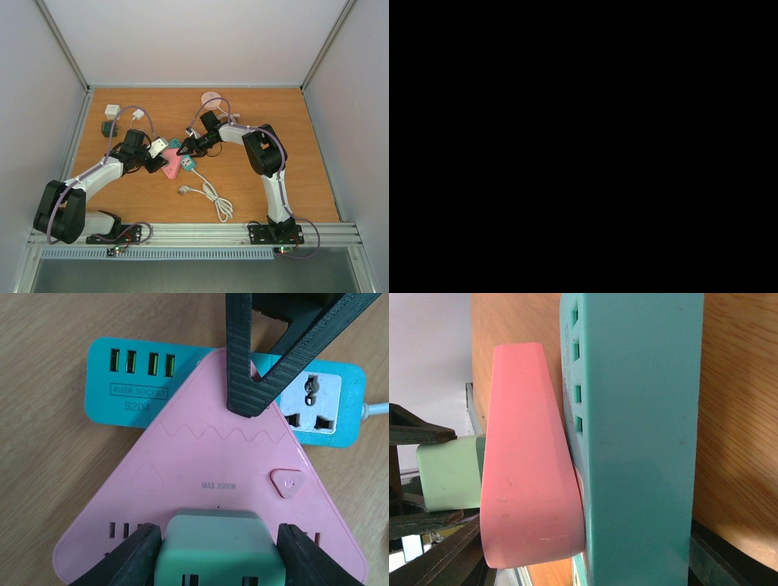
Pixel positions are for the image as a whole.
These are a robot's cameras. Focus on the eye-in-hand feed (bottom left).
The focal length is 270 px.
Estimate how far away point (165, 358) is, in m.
0.149
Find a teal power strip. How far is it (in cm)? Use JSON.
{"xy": [131, 382], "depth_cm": 14.8}
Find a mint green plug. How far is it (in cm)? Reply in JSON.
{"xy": [219, 556], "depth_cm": 7.9}
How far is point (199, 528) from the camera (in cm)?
9.2
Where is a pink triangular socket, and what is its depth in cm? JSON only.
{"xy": [207, 459], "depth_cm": 12.0}
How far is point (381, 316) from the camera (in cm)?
22.0
